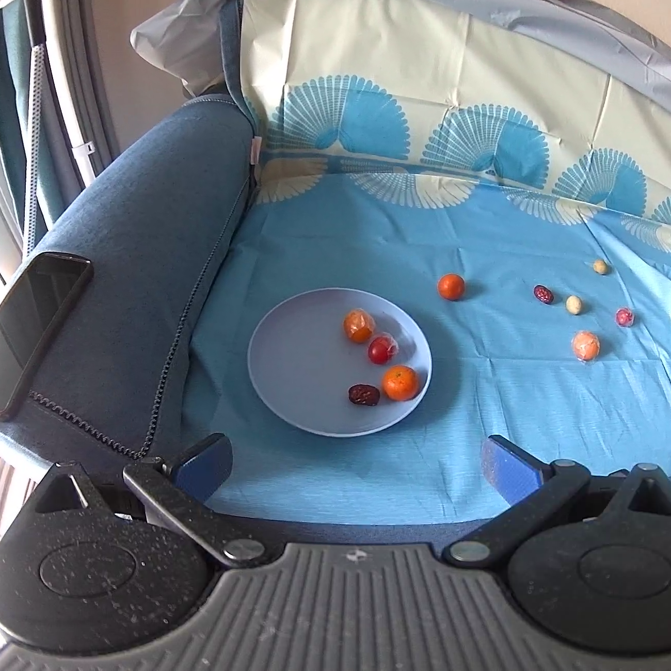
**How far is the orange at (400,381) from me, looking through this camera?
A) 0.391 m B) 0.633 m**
A)

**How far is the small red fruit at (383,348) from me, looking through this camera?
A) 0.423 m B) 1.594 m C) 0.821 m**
A)

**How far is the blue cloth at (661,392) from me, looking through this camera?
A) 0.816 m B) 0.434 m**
B)

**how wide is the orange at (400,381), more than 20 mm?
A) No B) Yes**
B)

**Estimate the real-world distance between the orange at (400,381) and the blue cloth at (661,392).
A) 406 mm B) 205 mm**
A)

